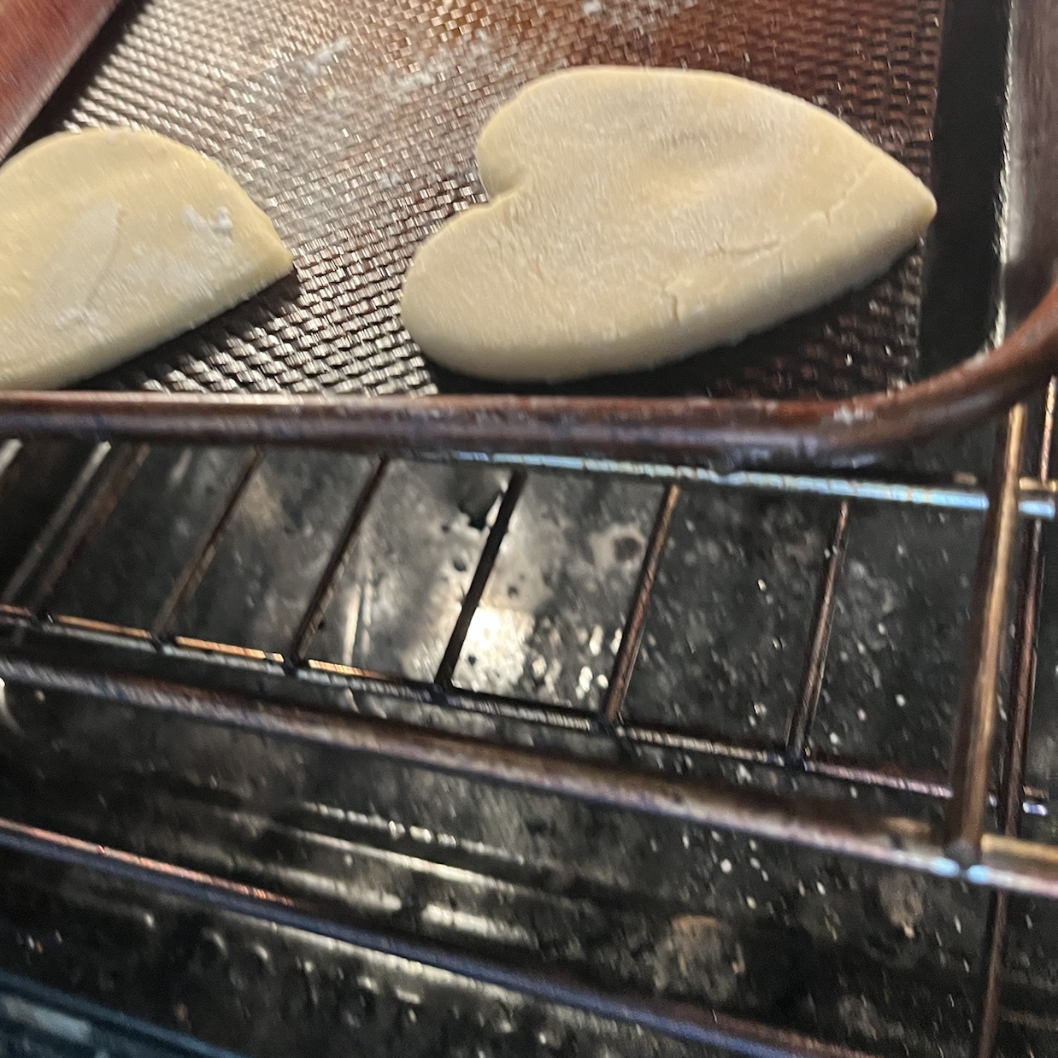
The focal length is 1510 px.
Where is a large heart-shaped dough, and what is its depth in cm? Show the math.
Pixel: (654, 226)
Endpoints: (402, 290), (911, 174)
Size in pixels = √((911 - 402)² + (290 - 174)²) = 522 px
Physical size ≈ 10.7 cm
Distance = focal length × physical size / size in pixels = 1510 × 10.7 / 522 = 31.0 cm
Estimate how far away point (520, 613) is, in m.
0.399
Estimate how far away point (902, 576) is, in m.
0.378
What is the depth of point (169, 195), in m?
0.356
